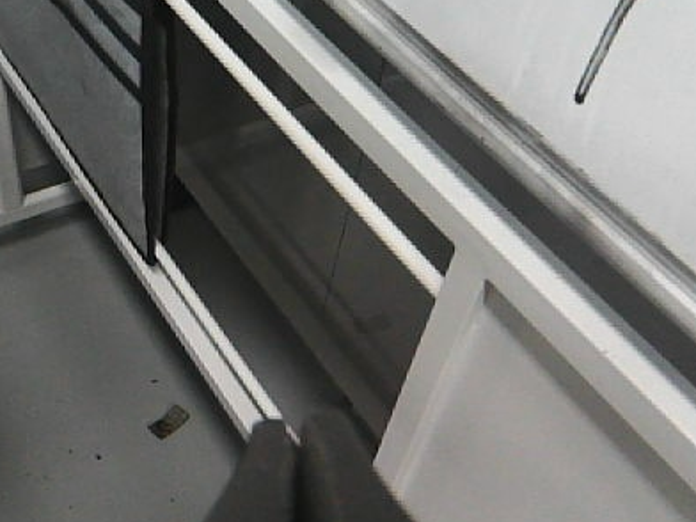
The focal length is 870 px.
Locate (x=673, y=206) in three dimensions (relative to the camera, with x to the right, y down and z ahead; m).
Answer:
(0.105, -0.018, 0.287)

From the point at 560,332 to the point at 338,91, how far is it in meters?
0.155

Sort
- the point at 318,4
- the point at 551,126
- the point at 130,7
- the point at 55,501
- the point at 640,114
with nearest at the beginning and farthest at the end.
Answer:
the point at 640,114 → the point at 551,126 → the point at 318,4 → the point at 130,7 → the point at 55,501

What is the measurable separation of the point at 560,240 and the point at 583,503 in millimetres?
129

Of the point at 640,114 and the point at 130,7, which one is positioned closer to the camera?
the point at 640,114

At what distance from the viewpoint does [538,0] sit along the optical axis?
11.85 inches

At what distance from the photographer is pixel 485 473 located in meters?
0.448

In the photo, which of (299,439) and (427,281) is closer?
(299,439)

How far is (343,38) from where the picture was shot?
40.1 cm

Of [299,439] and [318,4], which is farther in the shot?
[318,4]

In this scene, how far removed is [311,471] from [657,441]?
262mm

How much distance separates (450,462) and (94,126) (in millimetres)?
453

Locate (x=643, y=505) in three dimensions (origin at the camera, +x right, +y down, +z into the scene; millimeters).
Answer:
(119, 98, 362)

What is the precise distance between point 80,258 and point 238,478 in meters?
1.292

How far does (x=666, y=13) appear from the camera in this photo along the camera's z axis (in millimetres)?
264

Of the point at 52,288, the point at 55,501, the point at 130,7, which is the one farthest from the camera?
the point at 52,288

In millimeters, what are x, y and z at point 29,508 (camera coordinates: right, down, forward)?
(-392, 304, 1061)

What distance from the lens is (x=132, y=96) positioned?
25.49 inches

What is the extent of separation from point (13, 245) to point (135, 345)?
264 mm

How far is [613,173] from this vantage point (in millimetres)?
303

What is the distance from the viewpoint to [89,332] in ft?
4.066

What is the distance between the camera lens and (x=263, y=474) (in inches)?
3.70

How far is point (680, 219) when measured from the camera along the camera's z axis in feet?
0.943
